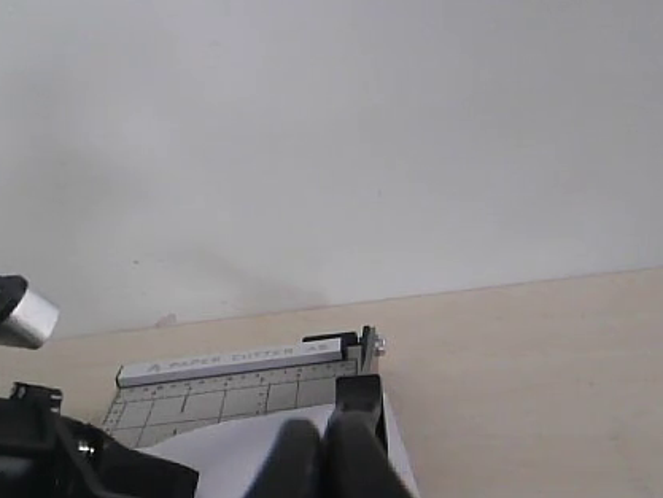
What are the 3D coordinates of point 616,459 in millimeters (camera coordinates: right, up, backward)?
(169, -125, -472)

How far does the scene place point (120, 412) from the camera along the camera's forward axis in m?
0.534

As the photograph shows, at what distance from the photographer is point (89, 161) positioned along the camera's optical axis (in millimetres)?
663

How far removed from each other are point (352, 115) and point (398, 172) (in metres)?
0.062

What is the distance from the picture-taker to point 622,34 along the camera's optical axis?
0.592 meters

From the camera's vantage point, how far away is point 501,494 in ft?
1.508

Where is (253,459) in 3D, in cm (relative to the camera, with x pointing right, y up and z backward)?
(-4.6, -12.4, -46.4)

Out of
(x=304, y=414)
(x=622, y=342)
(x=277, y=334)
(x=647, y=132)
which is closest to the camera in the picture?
(x=304, y=414)

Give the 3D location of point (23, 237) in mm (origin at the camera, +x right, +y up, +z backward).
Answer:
(-274, 10, -698)

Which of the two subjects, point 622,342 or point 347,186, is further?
point 347,186

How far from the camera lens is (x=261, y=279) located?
27.69 inches

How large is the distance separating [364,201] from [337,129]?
0.066 m

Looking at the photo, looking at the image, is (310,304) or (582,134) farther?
(310,304)

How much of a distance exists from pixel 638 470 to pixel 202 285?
0.397 meters

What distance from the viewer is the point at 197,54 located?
2.026 ft

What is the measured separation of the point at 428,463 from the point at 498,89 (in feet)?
0.965

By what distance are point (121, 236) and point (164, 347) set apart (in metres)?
0.105

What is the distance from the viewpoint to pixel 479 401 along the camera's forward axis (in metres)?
0.543

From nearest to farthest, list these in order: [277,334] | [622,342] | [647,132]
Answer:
1. [622,342]
2. [647,132]
3. [277,334]

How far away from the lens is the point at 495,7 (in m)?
0.588

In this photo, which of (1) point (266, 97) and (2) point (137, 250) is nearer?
(1) point (266, 97)

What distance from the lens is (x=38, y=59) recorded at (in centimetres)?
62.8

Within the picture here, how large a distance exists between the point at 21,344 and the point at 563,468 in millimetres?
313
